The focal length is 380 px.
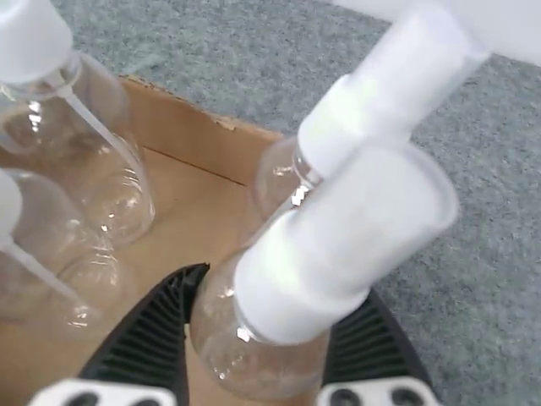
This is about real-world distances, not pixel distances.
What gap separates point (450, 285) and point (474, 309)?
0.074 feet

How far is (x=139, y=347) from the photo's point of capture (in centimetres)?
8.7

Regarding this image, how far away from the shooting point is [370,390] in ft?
0.256

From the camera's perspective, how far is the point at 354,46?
38.7 cm

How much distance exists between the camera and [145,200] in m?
0.256

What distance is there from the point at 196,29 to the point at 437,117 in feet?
0.798

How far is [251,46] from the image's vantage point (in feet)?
1.229

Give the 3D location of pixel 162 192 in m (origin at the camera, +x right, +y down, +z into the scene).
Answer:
(-0.083, -0.008, 0.274)

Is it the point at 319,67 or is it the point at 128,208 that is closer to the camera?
the point at 128,208

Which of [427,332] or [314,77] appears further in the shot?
[314,77]

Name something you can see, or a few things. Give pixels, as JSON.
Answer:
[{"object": "capped bottle", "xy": [254, 339]}]

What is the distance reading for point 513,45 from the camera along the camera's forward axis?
37.2 centimetres

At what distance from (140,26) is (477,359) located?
39.6cm

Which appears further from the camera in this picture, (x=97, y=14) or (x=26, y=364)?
(x=97, y=14)

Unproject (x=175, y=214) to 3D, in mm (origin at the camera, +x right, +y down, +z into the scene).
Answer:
(-72, 8, 269)

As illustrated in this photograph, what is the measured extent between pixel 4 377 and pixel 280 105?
279 mm

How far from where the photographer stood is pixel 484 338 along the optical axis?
265 millimetres

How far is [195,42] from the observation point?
0.366 metres
